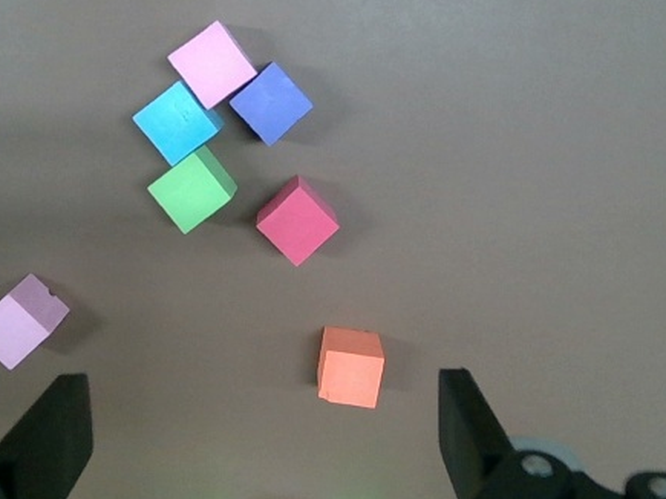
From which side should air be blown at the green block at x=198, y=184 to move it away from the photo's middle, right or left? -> Right.
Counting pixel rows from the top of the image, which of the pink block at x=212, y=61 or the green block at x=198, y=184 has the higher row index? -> The green block.
